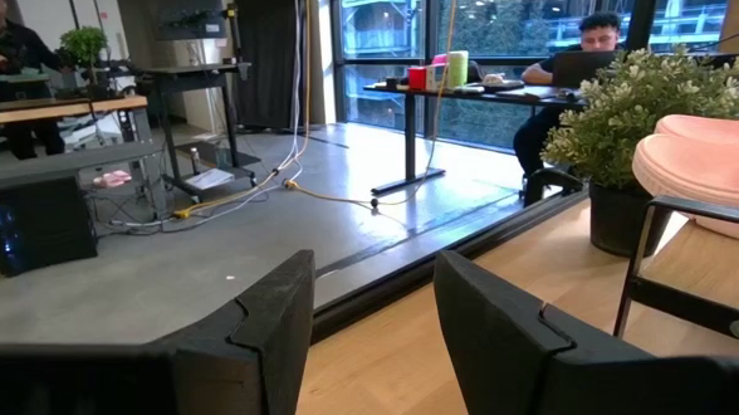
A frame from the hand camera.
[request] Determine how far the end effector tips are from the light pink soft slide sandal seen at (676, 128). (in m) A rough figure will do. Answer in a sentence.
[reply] It measures 0.31 m.
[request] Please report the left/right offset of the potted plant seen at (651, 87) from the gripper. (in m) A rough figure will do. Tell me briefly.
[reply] Close to 0.29 m right.
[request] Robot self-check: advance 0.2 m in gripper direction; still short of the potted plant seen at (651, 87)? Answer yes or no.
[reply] yes
